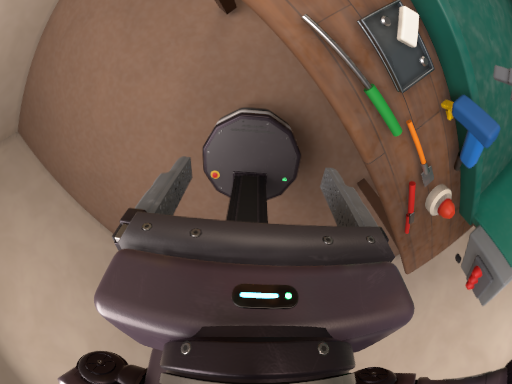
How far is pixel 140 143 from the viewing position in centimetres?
120.8

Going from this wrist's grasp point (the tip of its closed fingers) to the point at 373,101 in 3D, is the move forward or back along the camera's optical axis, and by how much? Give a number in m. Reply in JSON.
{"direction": "forward", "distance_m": 0.168}

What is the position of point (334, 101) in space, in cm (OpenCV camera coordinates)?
(16.1, -18.6, 36.0)

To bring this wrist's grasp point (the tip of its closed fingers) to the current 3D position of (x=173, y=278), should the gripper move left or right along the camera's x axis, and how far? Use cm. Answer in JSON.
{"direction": "left", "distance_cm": 2.7}

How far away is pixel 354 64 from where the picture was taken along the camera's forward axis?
295mm

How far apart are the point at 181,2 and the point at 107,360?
4.776ft

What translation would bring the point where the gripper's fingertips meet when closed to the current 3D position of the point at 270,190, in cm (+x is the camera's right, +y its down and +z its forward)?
(7.9, 0.8, 94.2)

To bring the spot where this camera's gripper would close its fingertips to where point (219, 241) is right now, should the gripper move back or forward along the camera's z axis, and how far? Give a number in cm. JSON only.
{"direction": "back", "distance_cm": 9.4}

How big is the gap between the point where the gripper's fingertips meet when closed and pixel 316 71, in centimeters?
29.5

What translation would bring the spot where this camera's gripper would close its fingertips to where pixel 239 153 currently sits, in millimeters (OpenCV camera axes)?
(-84, -176, 820)

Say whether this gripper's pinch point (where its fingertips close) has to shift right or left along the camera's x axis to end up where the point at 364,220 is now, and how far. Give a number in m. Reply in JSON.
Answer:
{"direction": "right", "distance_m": 0.061}

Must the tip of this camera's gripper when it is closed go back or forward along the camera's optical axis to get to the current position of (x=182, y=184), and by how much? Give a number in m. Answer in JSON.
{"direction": "back", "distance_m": 0.023}

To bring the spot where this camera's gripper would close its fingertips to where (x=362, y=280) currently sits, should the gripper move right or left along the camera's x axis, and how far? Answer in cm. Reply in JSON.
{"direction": "right", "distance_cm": 3.4}

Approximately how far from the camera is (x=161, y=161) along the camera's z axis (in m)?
1.290

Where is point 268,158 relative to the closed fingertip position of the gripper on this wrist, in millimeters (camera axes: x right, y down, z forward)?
(61, -152, 834)

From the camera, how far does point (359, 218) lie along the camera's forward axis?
10.6 cm

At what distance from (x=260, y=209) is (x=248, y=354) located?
0.779 meters

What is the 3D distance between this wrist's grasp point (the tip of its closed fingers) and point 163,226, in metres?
0.104

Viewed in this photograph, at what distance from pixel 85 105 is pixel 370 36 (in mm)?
1705

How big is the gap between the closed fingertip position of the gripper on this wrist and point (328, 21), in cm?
35.1
